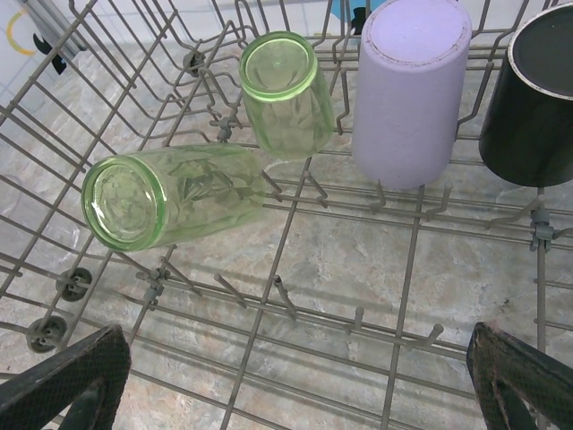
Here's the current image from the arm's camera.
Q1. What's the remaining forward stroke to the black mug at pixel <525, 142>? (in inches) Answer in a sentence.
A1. Along where the gripper points, the separation between its tips and the black mug at pixel <525, 142> is 6.4 inches.

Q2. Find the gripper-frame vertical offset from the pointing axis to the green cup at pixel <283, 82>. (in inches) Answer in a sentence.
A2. The TCP, moving up or down in the gripper frame to center on the green cup at pixel <283, 82>, needs to go 1.8 inches up.

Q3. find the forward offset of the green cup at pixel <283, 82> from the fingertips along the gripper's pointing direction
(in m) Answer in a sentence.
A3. For the fingertips to be even with the green cup at pixel <283, 82>, the arm must advance 0.221 meters.

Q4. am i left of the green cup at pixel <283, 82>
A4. Nope.

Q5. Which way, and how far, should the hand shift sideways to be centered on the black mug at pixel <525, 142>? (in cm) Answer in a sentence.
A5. The arm's lateral step to align the jaws with the black mug at pixel <525, 142> is 15.5 centimeters to the right.

